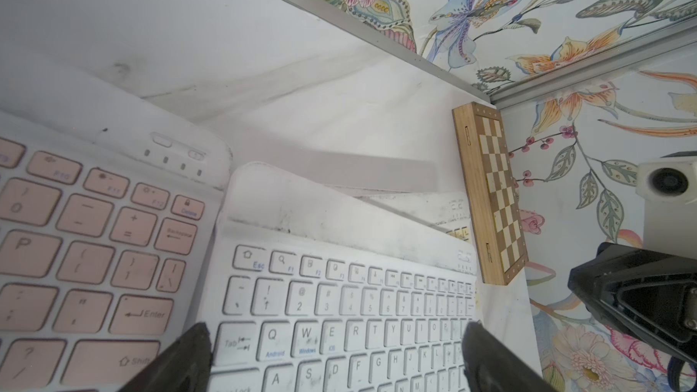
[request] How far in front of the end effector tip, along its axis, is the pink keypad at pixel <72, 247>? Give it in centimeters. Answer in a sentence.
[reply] Ignoring sideways offset, the pink keypad at pixel <72, 247> is ahead of the fingertips along the gripper's axis by 2.1cm.
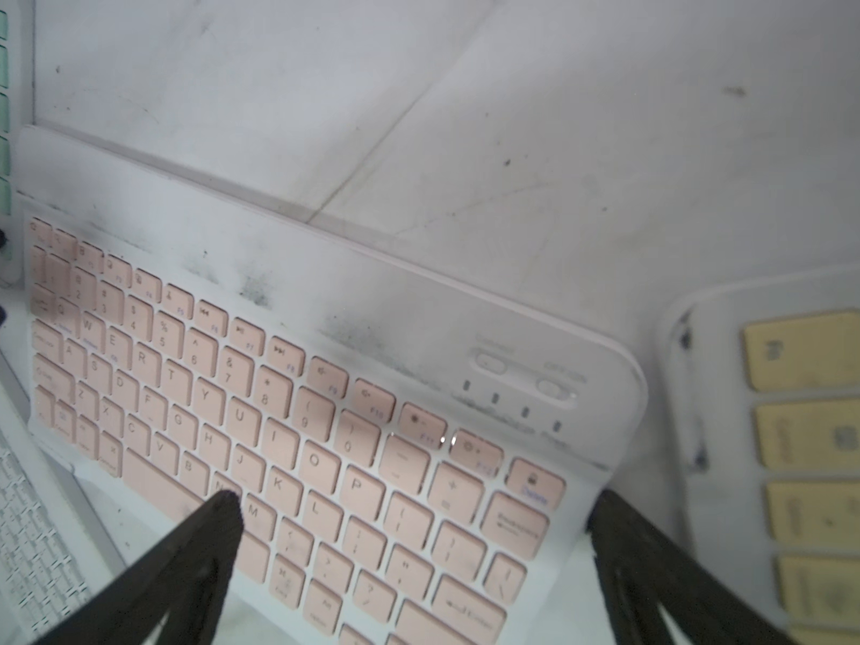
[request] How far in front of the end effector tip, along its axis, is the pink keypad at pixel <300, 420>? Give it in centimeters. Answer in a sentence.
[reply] Ignoring sideways offset, the pink keypad at pixel <300, 420> is ahead of the fingertips along the gripper's axis by 3.2cm.
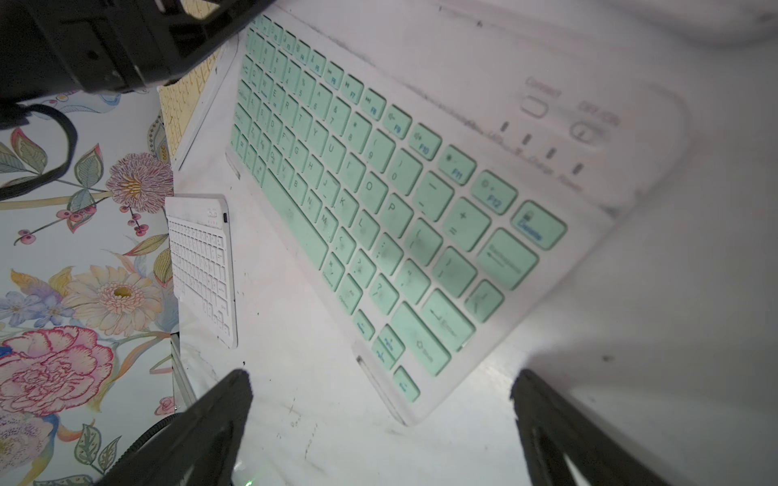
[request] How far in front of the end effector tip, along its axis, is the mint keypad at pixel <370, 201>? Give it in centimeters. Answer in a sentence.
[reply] Ignoring sideways offset, the mint keypad at pixel <370, 201> is ahead of the fingertips along the gripper's axis by 6.5cm.
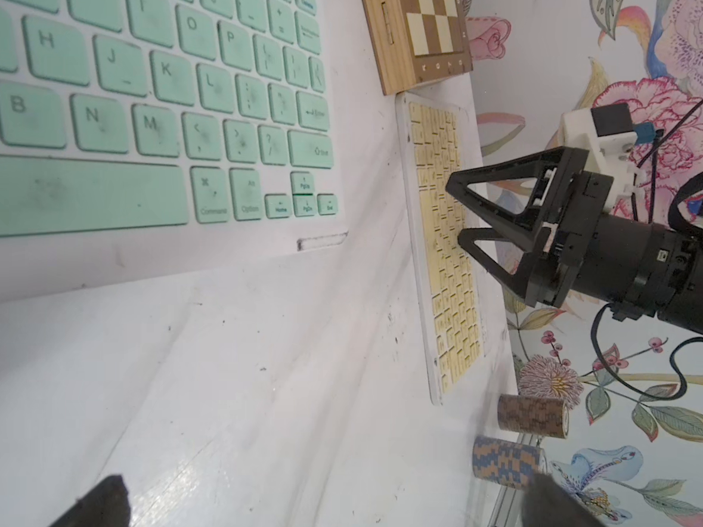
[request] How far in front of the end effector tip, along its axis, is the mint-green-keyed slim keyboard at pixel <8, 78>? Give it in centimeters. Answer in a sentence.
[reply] Ignoring sideways offset, the mint-green-keyed slim keyboard at pixel <8, 78> is ahead of the fingertips along the gripper's axis by 4.6cm.
